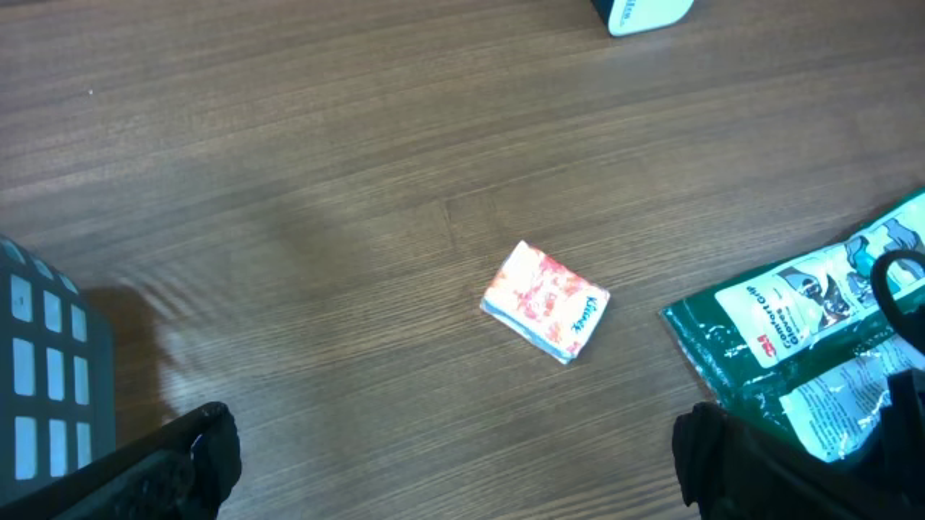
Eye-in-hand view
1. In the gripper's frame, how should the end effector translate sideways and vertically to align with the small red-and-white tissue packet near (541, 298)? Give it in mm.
right: 52, down: 89
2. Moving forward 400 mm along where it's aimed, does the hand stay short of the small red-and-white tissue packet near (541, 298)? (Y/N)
N.
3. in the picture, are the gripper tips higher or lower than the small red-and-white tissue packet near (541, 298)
Lower.
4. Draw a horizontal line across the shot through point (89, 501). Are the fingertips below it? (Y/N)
N.
